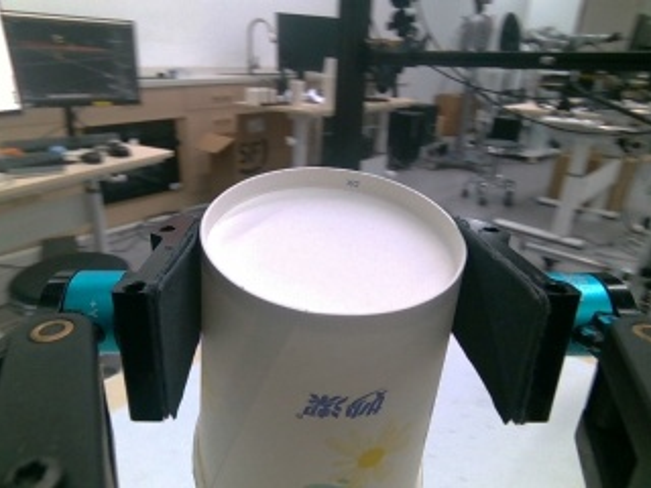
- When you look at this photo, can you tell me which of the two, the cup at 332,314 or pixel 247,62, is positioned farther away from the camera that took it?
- Pixel 247,62.
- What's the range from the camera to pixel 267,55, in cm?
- 343.4 centimeters.
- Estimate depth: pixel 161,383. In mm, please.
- 77 millimeters.
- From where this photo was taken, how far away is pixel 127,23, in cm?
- 170.7 centimeters.
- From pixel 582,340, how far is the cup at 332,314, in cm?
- 4.6 centimeters.
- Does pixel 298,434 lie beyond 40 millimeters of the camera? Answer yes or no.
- Yes.
